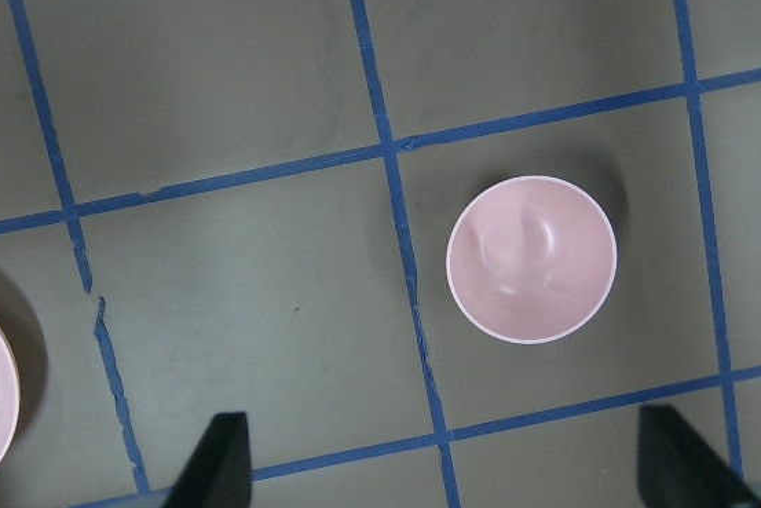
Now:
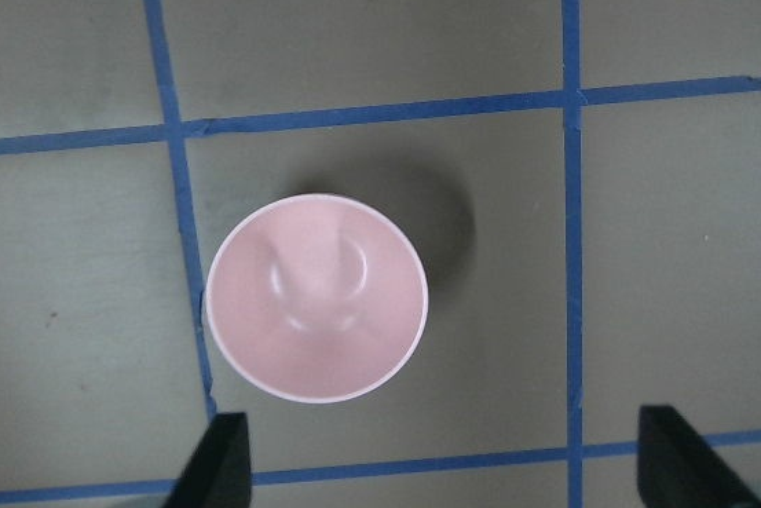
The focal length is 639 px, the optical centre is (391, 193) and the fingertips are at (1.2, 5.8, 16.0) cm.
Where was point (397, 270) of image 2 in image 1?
[583, 233]
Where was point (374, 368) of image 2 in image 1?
[576, 312]
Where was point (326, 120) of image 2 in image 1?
[504, 126]
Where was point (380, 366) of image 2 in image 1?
[580, 310]
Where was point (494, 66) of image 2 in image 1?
[630, 70]
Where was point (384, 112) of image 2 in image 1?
[549, 115]
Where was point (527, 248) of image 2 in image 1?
[670, 210]
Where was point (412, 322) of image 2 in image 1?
[604, 270]
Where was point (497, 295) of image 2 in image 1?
[651, 251]
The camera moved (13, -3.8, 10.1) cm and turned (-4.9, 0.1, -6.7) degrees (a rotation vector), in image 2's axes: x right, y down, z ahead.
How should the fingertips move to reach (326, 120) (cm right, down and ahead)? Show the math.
Match in image 1: (504, 126)
Lens distortion: small
With the camera's turn undone = (504, 126) rotated by (4.9, -0.1, 6.7) degrees = (515, 84)
Disparity in x = 515 - 326 = 189 px
Pixels from centre = 515 - 391 = 124 px
Depth = (focal length * move right - pixels from centre * move ahead) / disparity = (639 * 13 - 124 * 10.1) / 189 = (8307 - 1252.4) / 189 = 7054.6 / 189 = 37.3 cm
Right of the camera = (x - centre x) * depth / focal length = (326 - 391) * 37.3 / 639 = -3.8 cm
Down from the camera = (y - centre y) * depth / focal length = (120 - 193) * 37.3 / 639 = -4.3 cm
Offset = (right, down, depth) - fingertips = (-3.8, -4.3, 37.3) - (1.2, 5.8, 16.0) = (-5.0, -10.1, 21.3) cm
Would closing now pinch that exact spot? no
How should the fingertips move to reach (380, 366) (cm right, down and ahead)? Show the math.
Match in image 1: (580, 310)
Lens distortion: small
With the camera's turn undone = (580, 310) rotated by (4.9, -0.1, 6.7) degrees = (565, 275)
Disparity in x = 565 - 380 = 185 px
Pixels from centre = 565 - 391 = 174 px
Depth = (focal length * move right - pixels from centre * move ahead) / disparity = (639 * 13 - 174 * 10.1) / 185 = (8307 - 1757.4) / 185 = 6549.6 / 185 = 35.4 cm
Right of the camera = (x - centre x) * depth / focal length = (380 - 391) * 35.4 / 639 = -0.6 cm
Down from the camera = (y - centre y) * depth / focal length = (366 - 193) * 35.4 / 639 = 9.6 cm
Offset = (right, down, depth) - fingertips = (-0.6, 9.6, 35.4) - (1.2, 5.8, 16.0) = (-1.8, 3.8, 19.4) cm
Would closing now pinch that exact spot? no
